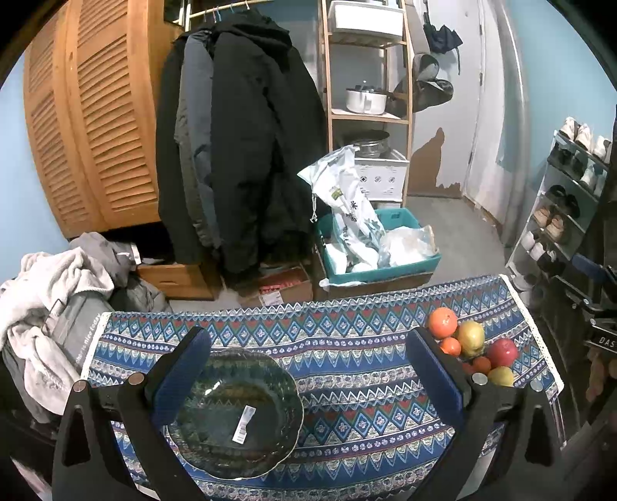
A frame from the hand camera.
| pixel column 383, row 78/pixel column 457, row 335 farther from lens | pixel column 383, row 78 |
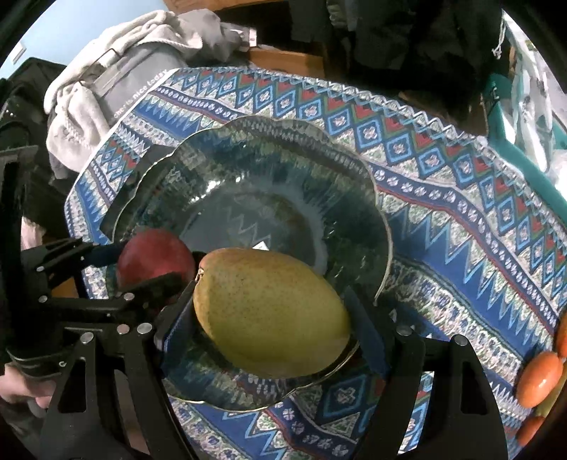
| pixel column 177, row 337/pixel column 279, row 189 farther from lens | pixel column 279, row 189 |
